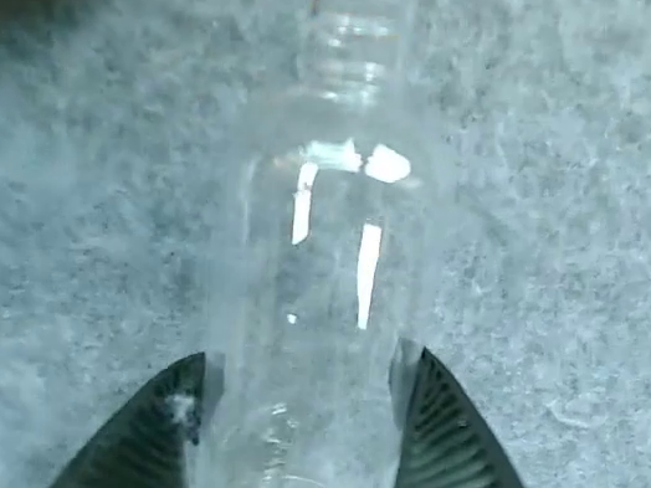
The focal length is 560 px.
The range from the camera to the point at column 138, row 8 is 12 cm.
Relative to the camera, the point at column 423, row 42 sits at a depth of 13 cm.
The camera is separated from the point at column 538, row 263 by 14 cm.
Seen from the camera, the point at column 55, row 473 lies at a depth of 13 cm.
